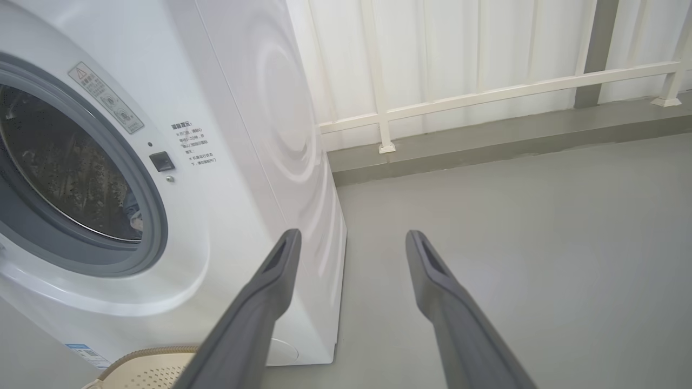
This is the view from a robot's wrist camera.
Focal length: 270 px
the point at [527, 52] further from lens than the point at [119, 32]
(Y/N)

Y

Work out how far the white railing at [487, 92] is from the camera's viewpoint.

approximately 1089 millimetres

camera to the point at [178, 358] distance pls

approximately 494 millimetres

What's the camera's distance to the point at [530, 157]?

approximately 1044 millimetres

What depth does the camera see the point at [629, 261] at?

approximately 566 millimetres

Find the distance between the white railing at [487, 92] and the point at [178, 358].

approximately 1345 millimetres

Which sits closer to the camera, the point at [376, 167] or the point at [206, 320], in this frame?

the point at [206, 320]

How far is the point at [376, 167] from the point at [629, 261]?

approximately 823 millimetres

